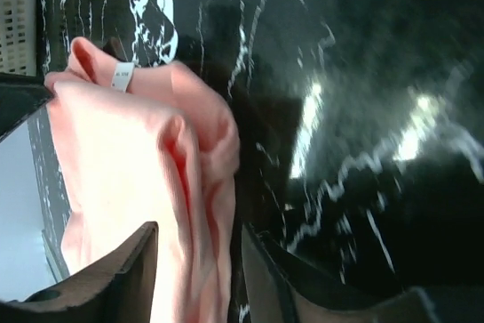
[request] Relative to the pink cloth near (149, 152), is the camera's pointing error a leftward one?
[reply] no
[request] Would the small white sewn-in label near (123, 71) be cut away before the middle if you cropped the photo bit by bit from its right side?
[reply] no
[request] Fill the blank with left or right so the sentence is correct for the camera view: 'The gripper is not to the ___ of the small white sewn-in label near (123, 71).'
[reply] left
